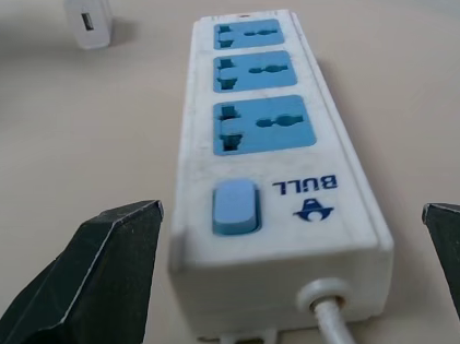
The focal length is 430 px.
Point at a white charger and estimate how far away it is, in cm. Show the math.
Location: (89, 9)
Edges: (66, 17), (108, 6)
Apparent span = √((108 − 66)² + (17 − 6)²) = 43 px
Real span ≈ 2.8 cm
Depth = focal length × real span ÷ apparent span = 430 × 2.8 ÷ 43 = 28.0 cm
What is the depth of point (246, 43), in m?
0.204
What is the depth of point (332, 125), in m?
0.146
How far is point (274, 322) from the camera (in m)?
0.120
